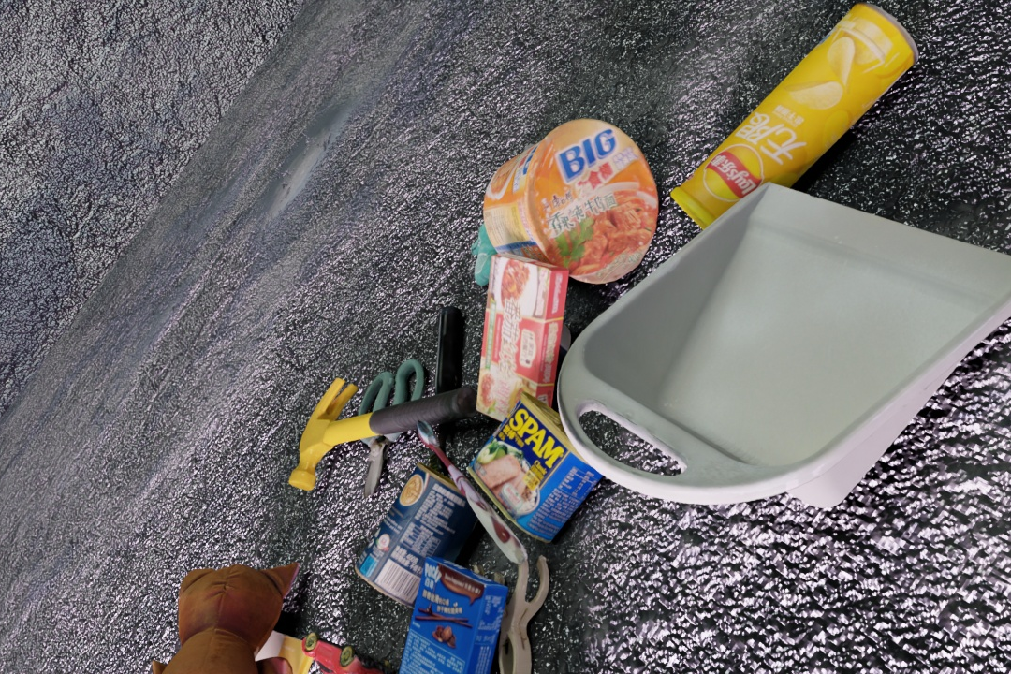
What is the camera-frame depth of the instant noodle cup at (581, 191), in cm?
83.3
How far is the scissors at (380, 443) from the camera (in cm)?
95.4
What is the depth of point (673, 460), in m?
0.694
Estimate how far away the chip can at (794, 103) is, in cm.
71.4
